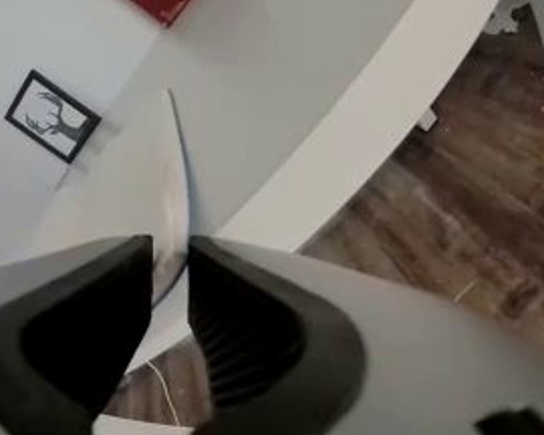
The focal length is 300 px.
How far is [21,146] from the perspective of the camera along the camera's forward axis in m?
0.56

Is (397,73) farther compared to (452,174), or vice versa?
(452,174)

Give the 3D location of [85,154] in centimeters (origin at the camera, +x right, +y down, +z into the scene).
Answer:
(-36.6, -10.6, 52.8)

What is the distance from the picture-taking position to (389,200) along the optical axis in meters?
0.91

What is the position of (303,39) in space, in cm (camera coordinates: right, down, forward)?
(1.9, -8.3, 13.4)

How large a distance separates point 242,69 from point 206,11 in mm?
222

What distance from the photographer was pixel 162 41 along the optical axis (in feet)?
1.49

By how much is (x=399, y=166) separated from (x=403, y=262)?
276 mm

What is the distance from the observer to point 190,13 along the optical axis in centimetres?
38.6

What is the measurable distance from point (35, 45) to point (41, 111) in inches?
6.13

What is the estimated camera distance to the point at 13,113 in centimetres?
49.9

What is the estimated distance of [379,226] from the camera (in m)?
0.90

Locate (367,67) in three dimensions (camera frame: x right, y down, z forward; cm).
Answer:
(3.5, -4.8, 9.9)

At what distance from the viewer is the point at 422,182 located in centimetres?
85.2

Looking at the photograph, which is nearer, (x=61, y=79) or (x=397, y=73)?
(x=397, y=73)

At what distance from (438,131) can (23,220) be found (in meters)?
1.19

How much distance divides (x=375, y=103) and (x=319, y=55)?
0.04 metres

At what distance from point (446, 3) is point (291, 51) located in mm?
72

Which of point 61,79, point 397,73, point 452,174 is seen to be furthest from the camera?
point 452,174

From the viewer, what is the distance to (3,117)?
496 mm

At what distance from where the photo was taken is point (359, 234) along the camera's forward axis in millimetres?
937

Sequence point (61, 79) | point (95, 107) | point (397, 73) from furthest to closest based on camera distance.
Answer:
point (95, 107) > point (61, 79) > point (397, 73)

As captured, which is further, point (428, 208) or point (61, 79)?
point (428, 208)
